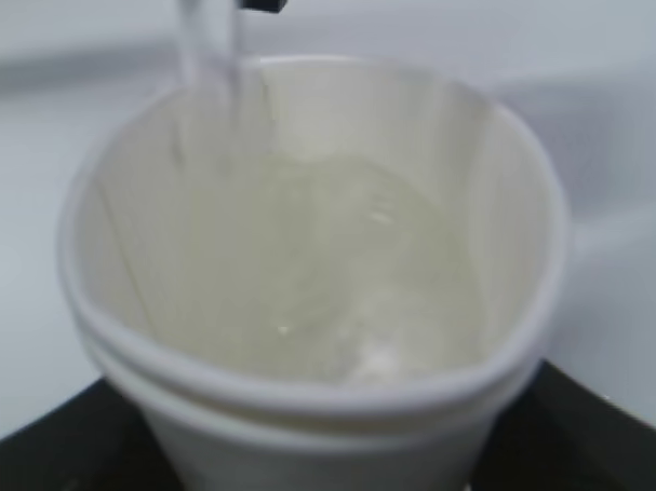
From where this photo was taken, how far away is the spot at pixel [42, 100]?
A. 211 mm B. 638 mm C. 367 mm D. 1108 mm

C

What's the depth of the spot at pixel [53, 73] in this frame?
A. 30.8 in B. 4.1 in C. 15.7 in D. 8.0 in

C

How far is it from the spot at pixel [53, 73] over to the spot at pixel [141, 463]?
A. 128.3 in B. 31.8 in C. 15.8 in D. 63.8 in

C

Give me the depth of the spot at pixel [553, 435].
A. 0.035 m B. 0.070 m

B

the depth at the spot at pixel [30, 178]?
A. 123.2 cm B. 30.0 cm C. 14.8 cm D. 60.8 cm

B

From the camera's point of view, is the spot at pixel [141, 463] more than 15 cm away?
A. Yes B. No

B

